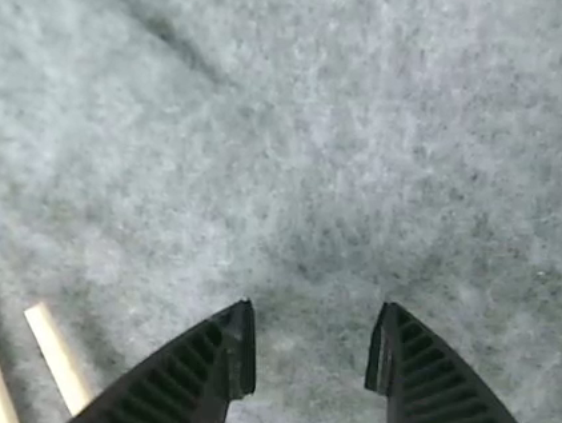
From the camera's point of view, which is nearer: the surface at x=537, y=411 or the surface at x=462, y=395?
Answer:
the surface at x=462, y=395
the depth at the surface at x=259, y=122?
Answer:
about 4.8 inches
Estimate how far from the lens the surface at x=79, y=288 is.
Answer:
about 5.0 inches
